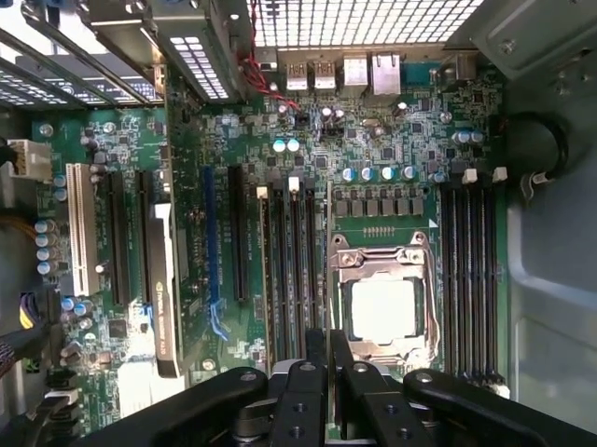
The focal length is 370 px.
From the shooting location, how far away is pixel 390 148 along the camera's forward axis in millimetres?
251

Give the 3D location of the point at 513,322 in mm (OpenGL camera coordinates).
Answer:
(152, -67, -256)

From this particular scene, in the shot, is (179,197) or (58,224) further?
(58,224)

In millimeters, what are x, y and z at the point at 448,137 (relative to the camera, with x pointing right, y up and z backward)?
(104, 63, -253)

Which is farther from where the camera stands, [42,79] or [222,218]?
[222,218]

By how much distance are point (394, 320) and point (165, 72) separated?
0.20 m

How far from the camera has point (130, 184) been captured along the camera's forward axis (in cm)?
24.8

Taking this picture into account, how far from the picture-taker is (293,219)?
24.7 centimetres

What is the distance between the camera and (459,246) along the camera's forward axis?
0.833 ft

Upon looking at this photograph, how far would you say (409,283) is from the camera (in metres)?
0.25

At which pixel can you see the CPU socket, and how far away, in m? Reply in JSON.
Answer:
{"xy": [382, 306], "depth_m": 0.249}

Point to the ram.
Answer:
(329,251)

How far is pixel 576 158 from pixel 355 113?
0.13m

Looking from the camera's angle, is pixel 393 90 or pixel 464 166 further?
pixel 464 166

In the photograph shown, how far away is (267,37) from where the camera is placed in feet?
0.65

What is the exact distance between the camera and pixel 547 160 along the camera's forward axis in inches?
8.51

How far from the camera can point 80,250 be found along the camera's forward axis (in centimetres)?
23.4

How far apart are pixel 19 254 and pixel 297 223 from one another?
18.2 centimetres

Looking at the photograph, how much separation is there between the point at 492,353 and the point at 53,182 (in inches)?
12.78
